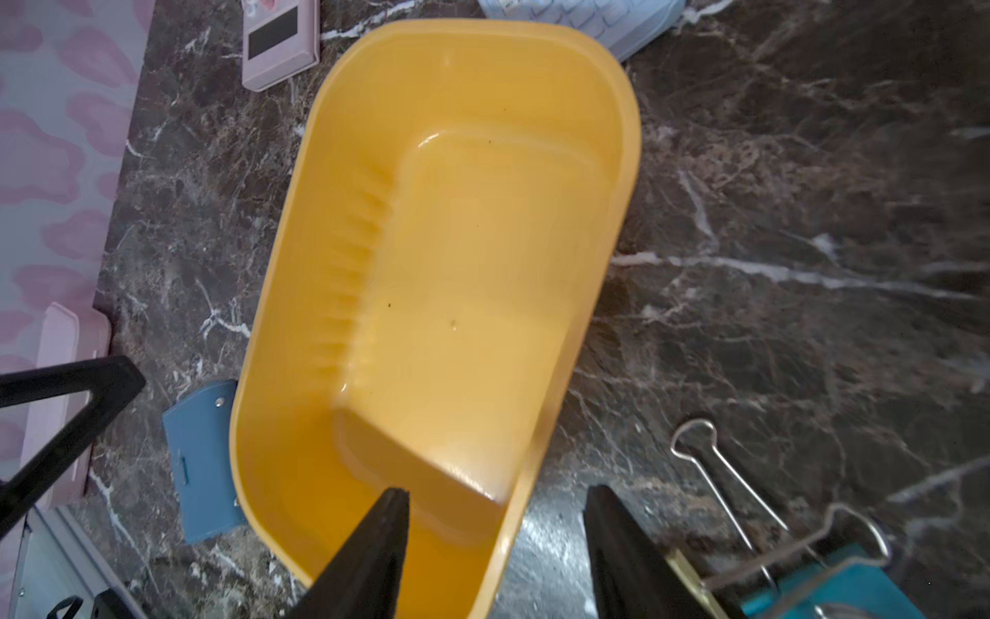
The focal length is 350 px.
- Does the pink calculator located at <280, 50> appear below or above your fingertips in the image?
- Above.
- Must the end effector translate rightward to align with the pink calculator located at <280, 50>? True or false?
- False.
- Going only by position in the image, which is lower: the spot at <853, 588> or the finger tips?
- The spot at <853, 588>.
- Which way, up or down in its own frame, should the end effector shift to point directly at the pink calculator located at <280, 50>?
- Up.
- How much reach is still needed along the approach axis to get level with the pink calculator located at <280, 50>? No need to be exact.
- 27 cm.
